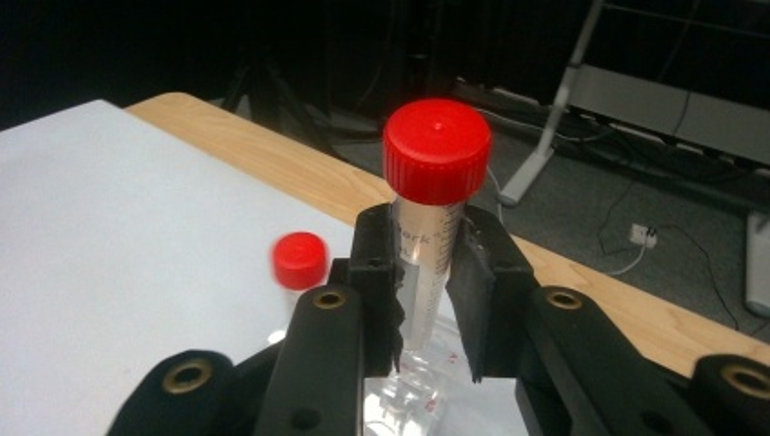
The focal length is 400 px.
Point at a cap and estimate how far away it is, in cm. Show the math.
Position in the image: (436, 138)
Edges: (384, 151), (489, 151)
Span in the image = 489 − 384 = 105 px
Real span ≈ 1.6 cm
Depth = focal length × real span ÷ span in the image = 400 × 1.6 ÷ 105 = 6.1 cm
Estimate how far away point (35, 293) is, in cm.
27.0
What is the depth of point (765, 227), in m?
1.268
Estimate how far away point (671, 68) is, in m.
1.417
